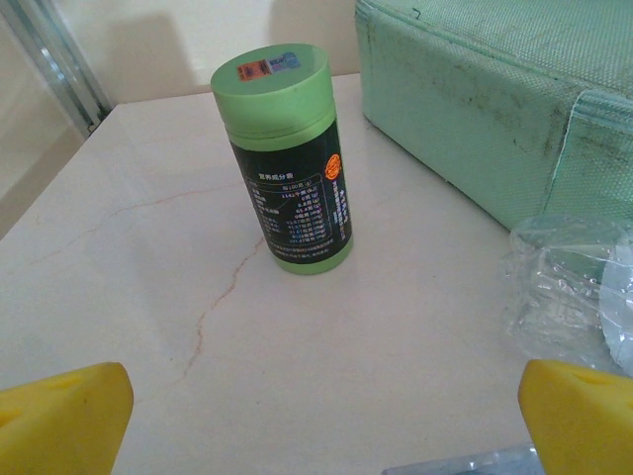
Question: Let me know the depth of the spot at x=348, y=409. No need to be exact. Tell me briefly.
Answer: In this image, the depth of the spot at x=348, y=409 is roughly 16 cm.

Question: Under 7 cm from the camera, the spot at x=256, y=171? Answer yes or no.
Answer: no

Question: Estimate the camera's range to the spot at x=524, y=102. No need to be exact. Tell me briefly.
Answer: The spot at x=524, y=102 has a depth from the camera of 17 cm.

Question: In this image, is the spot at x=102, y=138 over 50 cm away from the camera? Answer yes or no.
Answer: no

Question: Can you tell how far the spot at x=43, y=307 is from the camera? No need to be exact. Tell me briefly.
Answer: The spot at x=43, y=307 has a depth from the camera of 23 cm.

